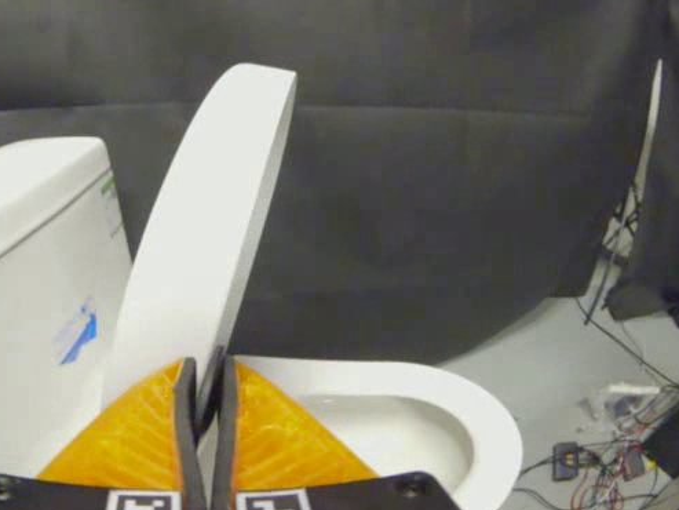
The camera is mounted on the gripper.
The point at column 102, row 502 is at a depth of 6 cm.
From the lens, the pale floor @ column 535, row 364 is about 104 cm away.
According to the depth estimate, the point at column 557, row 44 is 71 cm from the camera.
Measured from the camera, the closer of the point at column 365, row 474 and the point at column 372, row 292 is the point at column 365, row 474.
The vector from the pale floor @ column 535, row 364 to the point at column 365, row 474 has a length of 110 cm.
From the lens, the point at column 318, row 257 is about 78 cm away.
